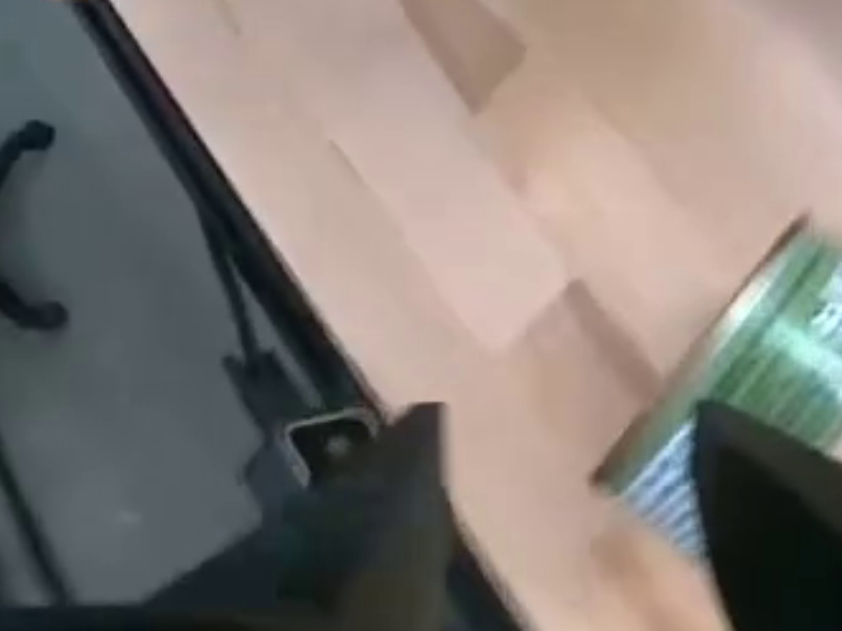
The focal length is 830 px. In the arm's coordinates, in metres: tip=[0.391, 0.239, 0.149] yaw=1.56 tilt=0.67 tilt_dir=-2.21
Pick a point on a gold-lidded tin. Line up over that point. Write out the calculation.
Gold-lidded tin: pixel (772, 367)
Spot straight below the gripper: (747, 391)
Offset right in the picture ≈ 0.004 m
Offset up in the picture ≈ 0.005 m
Picture right, in the arm's axes = (cos(yaw), sin(yaw)) = (cos(1.56), sin(1.56)) = (0.011, 1.000)
Picture up, in the arm's axes = (-sin(yaw), cos(yaw)) = (-1.000, 0.011)
Move = offset right × picture right + offset up × picture up = 0.004 × (0.011, 1.000) + 0.005 × (-1.000, 0.011) = (-0.005, 0.004) m
Target = tip + move = (0.391, 0.239) + (-0.005, 0.004) = (0.386, 0.243) m
Length of the move = √((-0.005)² + 0.004²) = 0.006 m
Lined up to begin with (within 0.02 m)? 0.006 < 0.02, so yes
